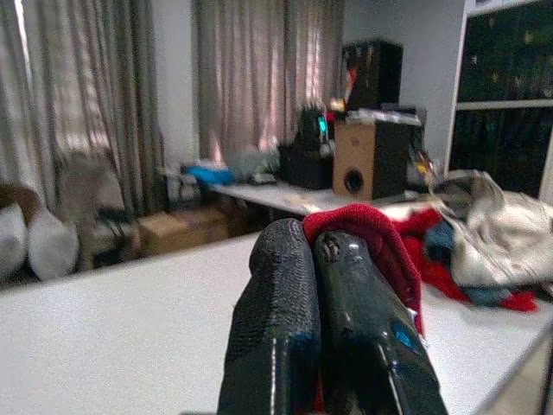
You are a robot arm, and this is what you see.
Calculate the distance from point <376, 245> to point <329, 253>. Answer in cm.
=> Between point <376, 245> and point <329, 253>, the distance is 1.6cm.
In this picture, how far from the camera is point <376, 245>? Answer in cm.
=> Judging by eye, point <376, 245> is 8.9cm from the camera.
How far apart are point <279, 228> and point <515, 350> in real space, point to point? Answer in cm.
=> The estimated distance from point <515, 350> to point <279, 228> is 53.5cm.
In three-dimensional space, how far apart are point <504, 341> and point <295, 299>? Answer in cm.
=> Straight-line distance, point <504, 341> to point <295, 299>: 56.1cm.
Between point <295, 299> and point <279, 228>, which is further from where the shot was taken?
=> As for point <279, 228> and point <295, 299>, the farther away is point <279, 228>.
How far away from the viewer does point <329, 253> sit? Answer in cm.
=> Relative to the camera, point <329, 253> sits at a depth of 7.9cm.
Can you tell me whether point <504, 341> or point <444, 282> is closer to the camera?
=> Of point <504, 341> and point <444, 282>, the lower depth value goes to point <504, 341>.
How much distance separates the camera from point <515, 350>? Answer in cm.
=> Looking through the camera, point <515, 350> is about 47.3cm away.
